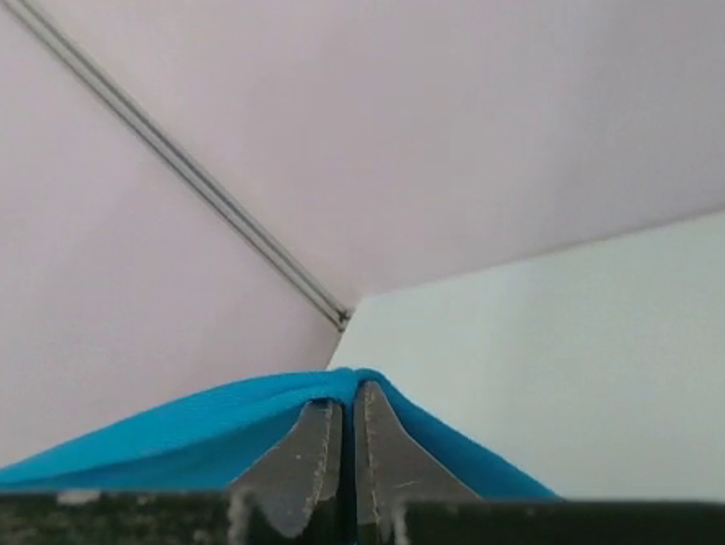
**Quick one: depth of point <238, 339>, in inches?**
~41.0 inches.

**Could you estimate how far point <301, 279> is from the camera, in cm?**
~112.6 centimetres.

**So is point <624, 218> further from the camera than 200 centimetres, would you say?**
Nope.

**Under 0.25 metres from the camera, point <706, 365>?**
Nope.

